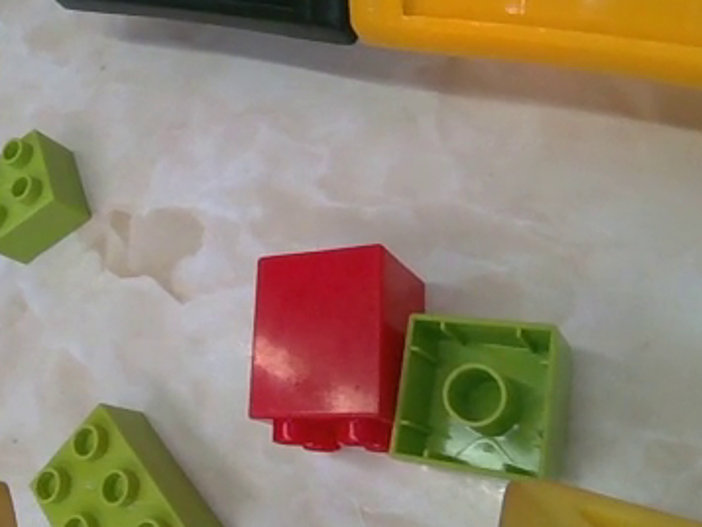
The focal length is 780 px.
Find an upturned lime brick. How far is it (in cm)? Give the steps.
Position in the image: (480, 394)
Edges: (473, 470), (493, 322)
Size in the image = √((493 - 473)² + (470 - 322)²) = 149 px
Real size ≈ 3.3 cm
Depth = focal length × real size / size in the image = 780 × 3.3 / 149 = 17.3 cm
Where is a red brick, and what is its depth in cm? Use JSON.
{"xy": [333, 339], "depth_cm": 17.1}
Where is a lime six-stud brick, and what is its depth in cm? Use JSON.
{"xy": [126, 512], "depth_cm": 19.5}
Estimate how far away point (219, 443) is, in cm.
21.1
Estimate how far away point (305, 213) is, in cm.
22.3
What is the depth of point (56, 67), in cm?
30.0
